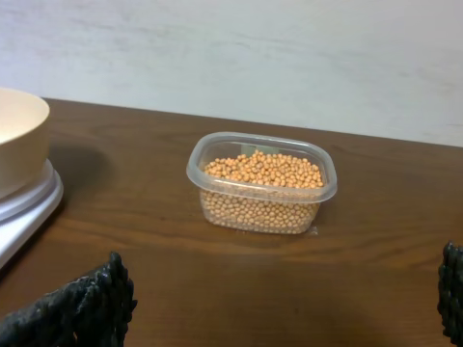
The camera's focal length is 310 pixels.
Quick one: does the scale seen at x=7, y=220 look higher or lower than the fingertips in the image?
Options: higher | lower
higher
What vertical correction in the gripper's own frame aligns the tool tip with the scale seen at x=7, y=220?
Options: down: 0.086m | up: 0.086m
down: 0.086m
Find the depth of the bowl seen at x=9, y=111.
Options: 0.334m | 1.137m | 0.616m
0.334m
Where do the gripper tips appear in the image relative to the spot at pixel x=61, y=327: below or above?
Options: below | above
above
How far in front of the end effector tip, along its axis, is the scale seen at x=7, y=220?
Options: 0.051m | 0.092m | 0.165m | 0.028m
0.165m
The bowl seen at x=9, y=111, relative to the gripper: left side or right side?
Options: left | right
left
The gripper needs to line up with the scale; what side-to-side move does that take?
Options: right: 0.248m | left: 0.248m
left: 0.248m
